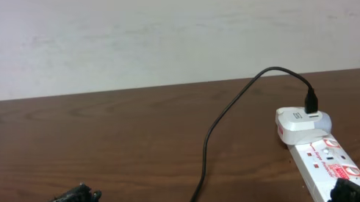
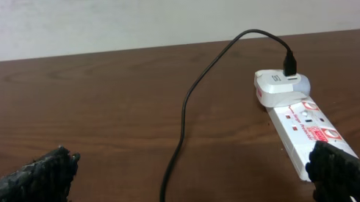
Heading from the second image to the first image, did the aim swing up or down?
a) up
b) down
a

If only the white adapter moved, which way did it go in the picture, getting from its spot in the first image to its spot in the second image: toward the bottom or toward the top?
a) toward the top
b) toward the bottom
a

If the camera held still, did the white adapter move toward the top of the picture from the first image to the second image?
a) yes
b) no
a

